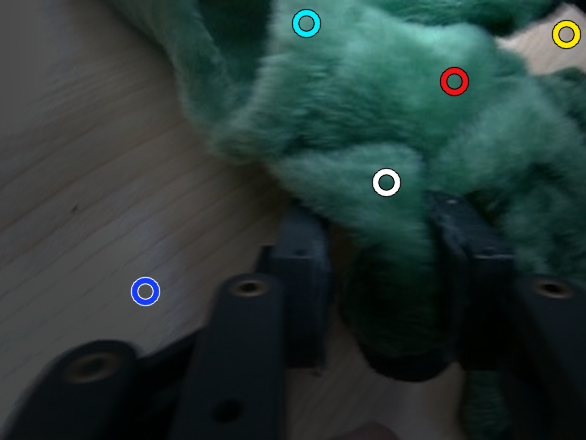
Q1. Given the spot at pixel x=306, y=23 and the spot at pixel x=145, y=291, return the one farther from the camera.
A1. the spot at pixel x=145, y=291

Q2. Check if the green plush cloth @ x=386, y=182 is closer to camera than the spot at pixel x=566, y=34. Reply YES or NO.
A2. YES

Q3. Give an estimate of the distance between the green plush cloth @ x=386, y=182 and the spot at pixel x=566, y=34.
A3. about 367 millimeters

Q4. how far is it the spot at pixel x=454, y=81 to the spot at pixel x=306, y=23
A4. about 38 millimeters

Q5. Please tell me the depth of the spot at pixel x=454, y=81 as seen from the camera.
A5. about 94 millimeters

